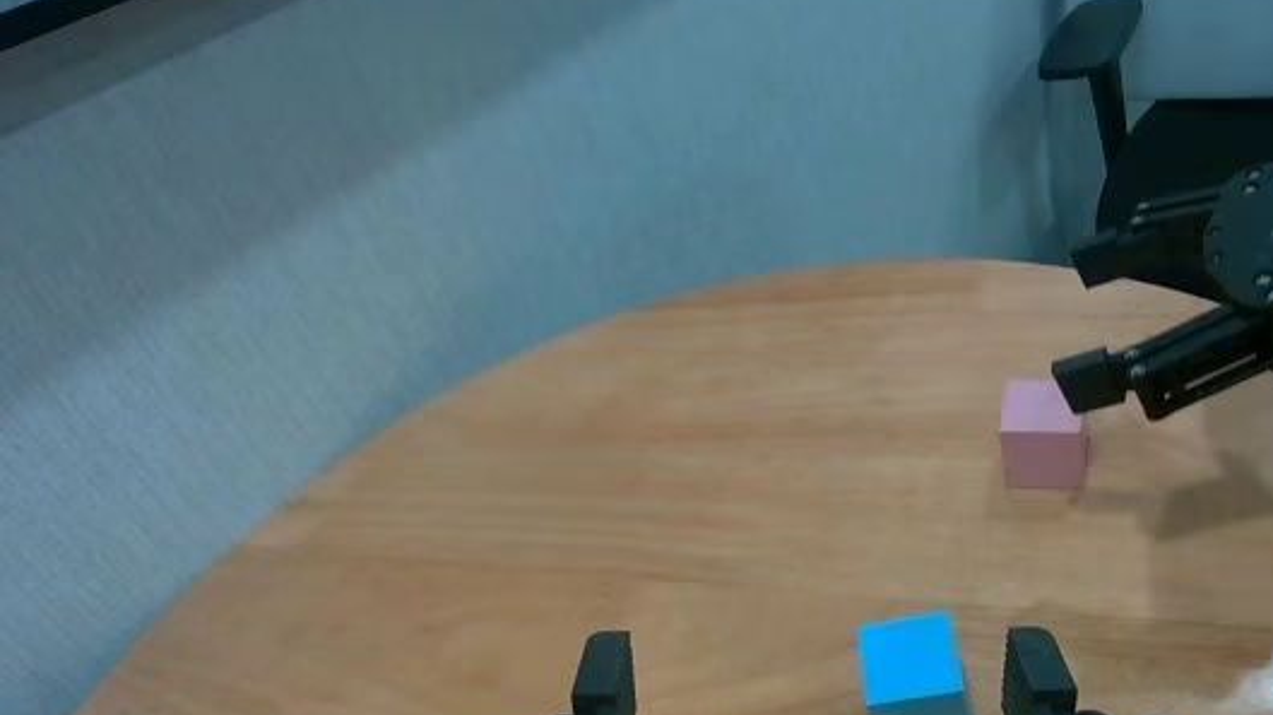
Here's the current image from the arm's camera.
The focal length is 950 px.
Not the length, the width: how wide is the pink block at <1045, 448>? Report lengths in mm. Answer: Close to 31mm.
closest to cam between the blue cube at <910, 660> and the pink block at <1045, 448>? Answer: The blue cube, by the look of it.
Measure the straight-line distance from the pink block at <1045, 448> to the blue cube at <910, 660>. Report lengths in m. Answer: The distance is about 0.110m.
